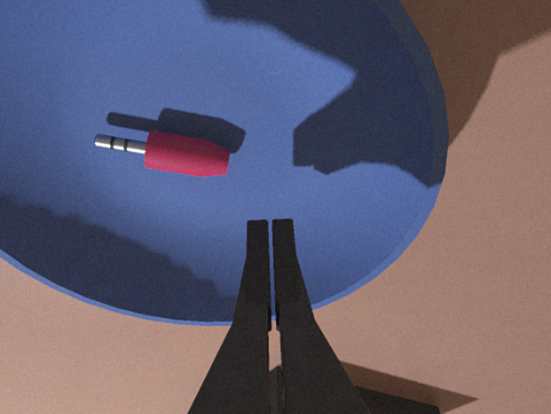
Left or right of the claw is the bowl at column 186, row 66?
Left, as far as I can tell.
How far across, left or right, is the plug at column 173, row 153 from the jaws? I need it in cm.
Around 2.5 cm left.
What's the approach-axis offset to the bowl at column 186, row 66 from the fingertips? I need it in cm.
About 2.2 cm along the axis.
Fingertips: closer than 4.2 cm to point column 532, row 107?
no
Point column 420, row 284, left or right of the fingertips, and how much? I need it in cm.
Maybe 6.5 cm right.
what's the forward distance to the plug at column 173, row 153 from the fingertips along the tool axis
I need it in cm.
1.3 cm or so.
